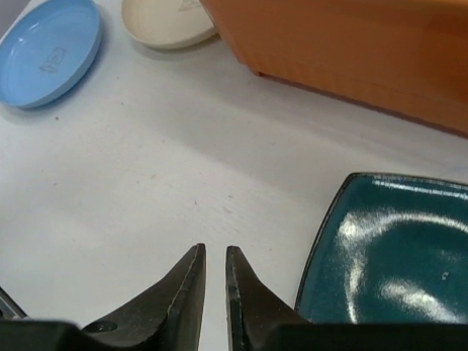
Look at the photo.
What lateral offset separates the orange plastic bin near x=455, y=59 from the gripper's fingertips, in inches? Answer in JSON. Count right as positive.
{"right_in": 5.6}

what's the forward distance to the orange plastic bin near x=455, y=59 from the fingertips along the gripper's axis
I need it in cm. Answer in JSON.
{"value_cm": 14.4}

